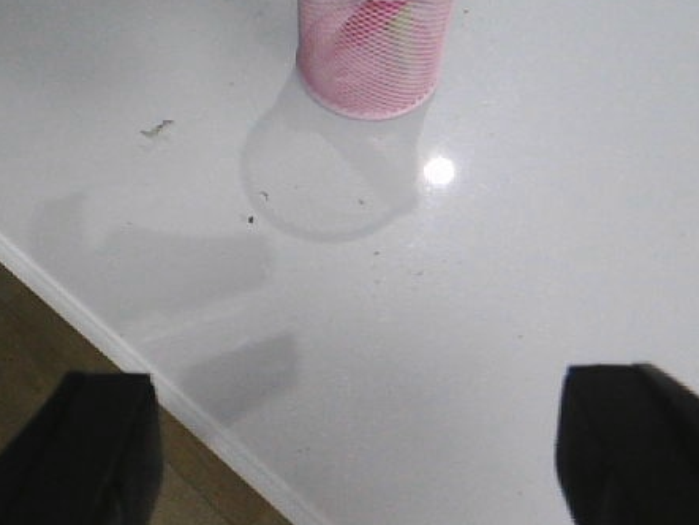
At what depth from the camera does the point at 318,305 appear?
0.38m

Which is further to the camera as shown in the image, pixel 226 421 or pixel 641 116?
pixel 641 116

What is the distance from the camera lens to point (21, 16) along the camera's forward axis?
44.0 cm

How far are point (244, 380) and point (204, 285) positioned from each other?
0.05 m

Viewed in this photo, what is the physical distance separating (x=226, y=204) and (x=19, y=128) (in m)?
0.12

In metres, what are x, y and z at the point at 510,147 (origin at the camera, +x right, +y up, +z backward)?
(0.086, 0.062, -0.417)

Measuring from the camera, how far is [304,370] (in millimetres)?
363

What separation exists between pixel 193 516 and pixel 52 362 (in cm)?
32.7

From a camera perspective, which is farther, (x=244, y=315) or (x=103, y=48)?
(x=103, y=48)

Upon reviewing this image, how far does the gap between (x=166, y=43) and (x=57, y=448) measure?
0.38 metres

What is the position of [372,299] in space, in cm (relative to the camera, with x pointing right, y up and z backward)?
(1.1, -1.8, -37.8)

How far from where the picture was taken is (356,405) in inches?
14.05

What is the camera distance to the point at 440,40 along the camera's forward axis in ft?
1.27

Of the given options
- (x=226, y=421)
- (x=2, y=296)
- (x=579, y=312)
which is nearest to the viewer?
(x=226, y=421)

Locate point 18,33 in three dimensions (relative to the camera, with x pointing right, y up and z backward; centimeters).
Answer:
(-18.7, 12.9, -43.5)

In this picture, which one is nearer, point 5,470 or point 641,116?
point 5,470

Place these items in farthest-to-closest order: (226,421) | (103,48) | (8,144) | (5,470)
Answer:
(103,48) → (8,144) → (226,421) → (5,470)

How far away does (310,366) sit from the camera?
1.193 feet

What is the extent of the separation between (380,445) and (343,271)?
85 millimetres

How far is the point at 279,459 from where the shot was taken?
1.135 ft

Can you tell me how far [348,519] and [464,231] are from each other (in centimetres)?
14.9

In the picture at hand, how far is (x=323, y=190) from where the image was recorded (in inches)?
15.82

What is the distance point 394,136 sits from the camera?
417mm
